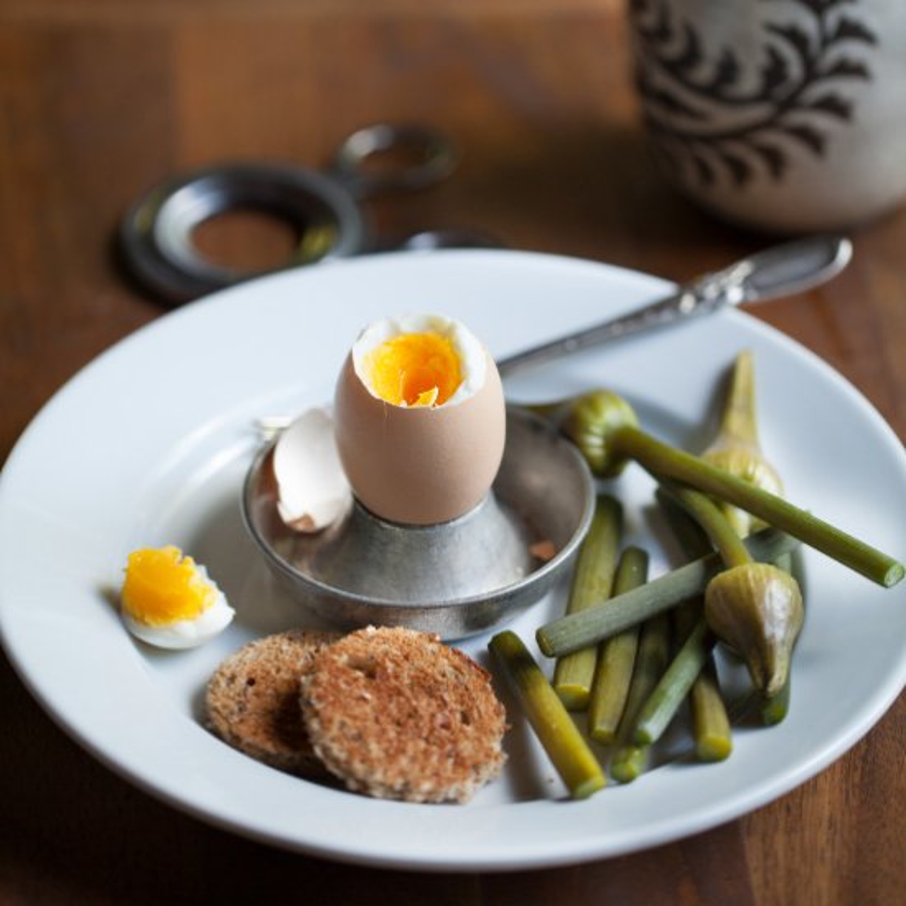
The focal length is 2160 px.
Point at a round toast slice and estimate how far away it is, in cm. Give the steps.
Pixel: (402, 715)
Endpoints: (305, 672), (504, 760)
Size in the image = √((504 - 305)² + (760 - 672)²) = 218 px
Real size ≈ 4.8 cm
Distance from the camera = focal length × real size / size in the image = 2160 × 4.8 / 218 = 47.6 cm
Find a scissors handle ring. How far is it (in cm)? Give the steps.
Pixel: (392, 158)
Endpoints: (330, 167), (457, 154)
Size in the image = √((457 - 330)² + (167 - 154)²) = 128 px
Real size ≈ 4.2 cm
Distance from the camera = focal length × real size / size in the image = 2160 × 4.2 / 128 = 70.9 cm
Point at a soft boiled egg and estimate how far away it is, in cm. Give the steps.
Pixel: (419, 419)
Endpoints: (415, 315), (424, 524)
Size in the image = √((424 - 415)² + (524 - 315)²) = 209 px
Real size ≈ 4.9 cm
Distance from the camera = focal length × real size / size in the image = 2160 × 4.9 / 209 = 50.6 cm
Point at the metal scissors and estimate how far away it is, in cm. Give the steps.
Pixel: (290, 203)
Endpoints: (122, 249), (455, 163)
Size in the image = √((455 - 122)² + (249 - 163)²) = 344 px
Real size ≈ 10.8 cm
Distance from the camera = focal length × real size / size in the image = 2160 × 10.8 / 344 = 67.8 cm
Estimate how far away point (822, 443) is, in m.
0.55
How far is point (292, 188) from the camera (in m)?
0.68
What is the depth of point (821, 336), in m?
0.63
